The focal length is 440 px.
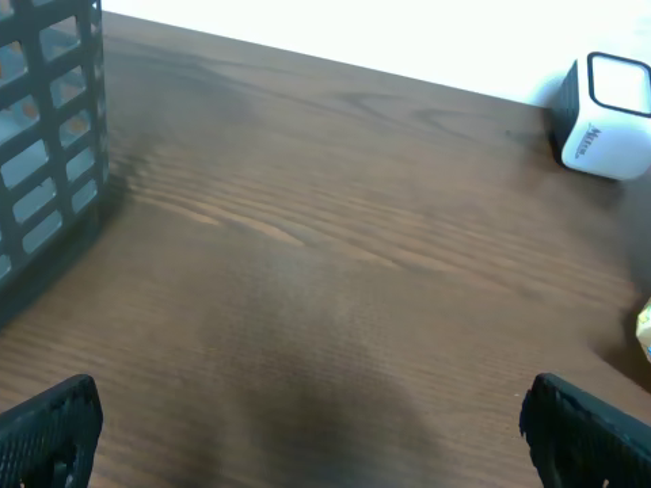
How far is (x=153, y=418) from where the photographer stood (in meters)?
0.22

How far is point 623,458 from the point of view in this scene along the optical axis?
0.07 metres

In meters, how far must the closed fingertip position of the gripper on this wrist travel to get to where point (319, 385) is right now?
0.16

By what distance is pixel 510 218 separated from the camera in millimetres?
389

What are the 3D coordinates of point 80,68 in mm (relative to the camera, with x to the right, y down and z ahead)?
(-121, -87, 212)

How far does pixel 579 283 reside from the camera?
0.35 metres

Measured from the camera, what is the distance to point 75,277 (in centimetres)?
26.6

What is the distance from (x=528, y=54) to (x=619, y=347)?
37.1 cm

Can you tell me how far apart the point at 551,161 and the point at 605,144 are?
0.05 meters

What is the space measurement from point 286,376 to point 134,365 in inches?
3.28

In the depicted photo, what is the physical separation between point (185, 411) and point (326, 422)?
7.4cm

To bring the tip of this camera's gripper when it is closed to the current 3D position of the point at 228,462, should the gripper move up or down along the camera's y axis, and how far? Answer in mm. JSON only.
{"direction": "down", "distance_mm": 72}

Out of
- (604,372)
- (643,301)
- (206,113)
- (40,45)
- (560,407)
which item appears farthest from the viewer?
(206,113)

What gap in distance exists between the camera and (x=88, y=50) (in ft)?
0.69

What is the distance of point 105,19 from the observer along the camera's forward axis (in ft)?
1.73

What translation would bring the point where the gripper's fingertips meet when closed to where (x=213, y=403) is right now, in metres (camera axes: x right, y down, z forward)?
(-0.054, 0.050, 0.134)

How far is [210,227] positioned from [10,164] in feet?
0.46

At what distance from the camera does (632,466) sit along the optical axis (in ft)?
0.21

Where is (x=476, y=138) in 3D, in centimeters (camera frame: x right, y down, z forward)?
(16.1, -11.3, 47.7)

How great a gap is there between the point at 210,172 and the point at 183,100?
0.383 ft

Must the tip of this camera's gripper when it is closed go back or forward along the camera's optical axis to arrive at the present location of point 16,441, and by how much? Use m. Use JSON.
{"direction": "back", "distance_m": 0.025}

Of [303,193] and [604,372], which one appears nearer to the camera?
[604,372]

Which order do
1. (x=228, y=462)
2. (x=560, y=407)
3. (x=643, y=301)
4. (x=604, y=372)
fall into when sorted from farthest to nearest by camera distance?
(x=643, y=301) > (x=604, y=372) > (x=228, y=462) > (x=560, y=407)

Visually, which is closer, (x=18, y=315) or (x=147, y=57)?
(x=18, y=315)

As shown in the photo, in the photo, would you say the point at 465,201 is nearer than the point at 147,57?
Yes

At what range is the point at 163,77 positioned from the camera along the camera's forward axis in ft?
1.48

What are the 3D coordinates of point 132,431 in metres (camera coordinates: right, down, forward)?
(-0.095, 0.092, 0.211)
